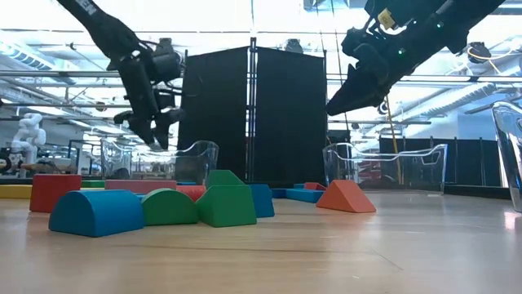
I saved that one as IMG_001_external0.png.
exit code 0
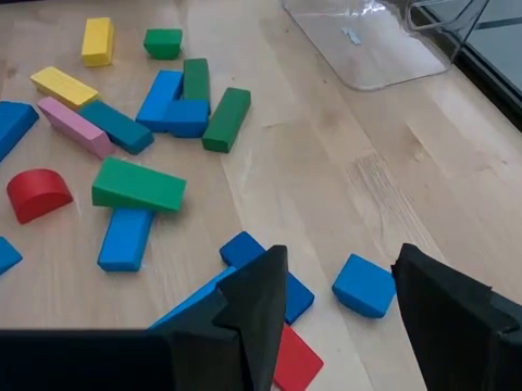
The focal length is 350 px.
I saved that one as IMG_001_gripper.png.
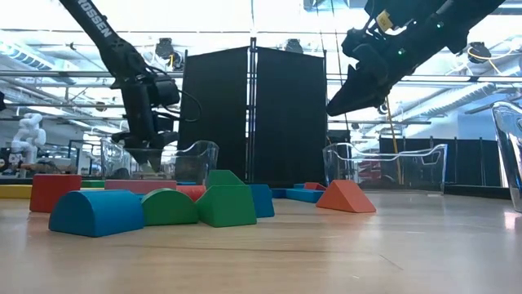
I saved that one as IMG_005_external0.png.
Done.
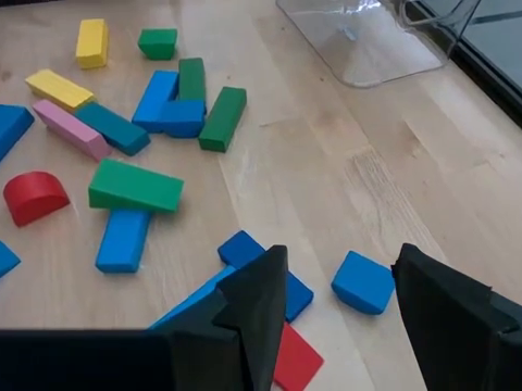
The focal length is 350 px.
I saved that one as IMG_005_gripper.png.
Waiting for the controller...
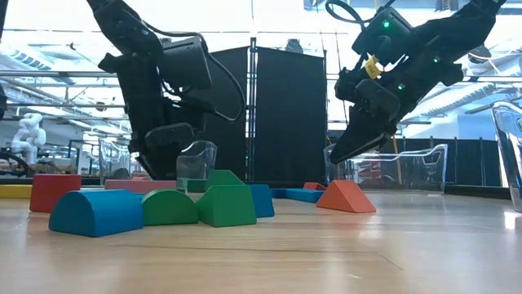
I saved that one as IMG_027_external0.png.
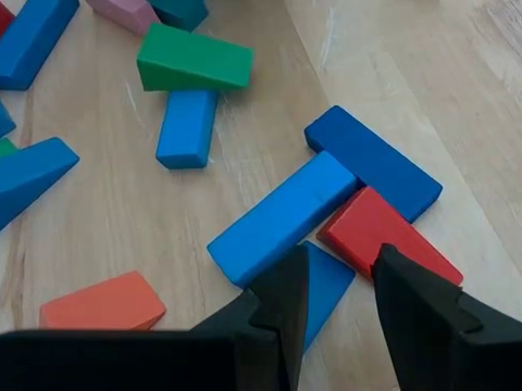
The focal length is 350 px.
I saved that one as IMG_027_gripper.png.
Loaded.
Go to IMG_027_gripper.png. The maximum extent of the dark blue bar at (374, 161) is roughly 7.3cm.
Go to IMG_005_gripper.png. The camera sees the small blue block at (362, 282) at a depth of 23.5cm.
